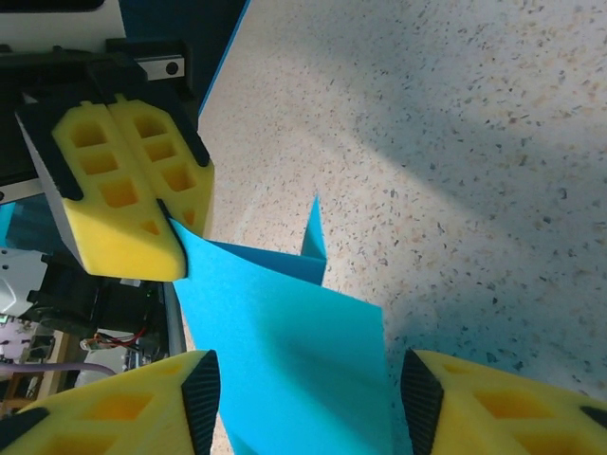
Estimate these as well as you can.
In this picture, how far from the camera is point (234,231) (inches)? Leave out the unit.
14.6

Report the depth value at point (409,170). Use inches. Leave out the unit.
7.8

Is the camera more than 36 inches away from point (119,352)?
No

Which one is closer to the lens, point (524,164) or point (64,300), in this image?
point (524,164)

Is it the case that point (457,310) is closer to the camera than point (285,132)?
Yes

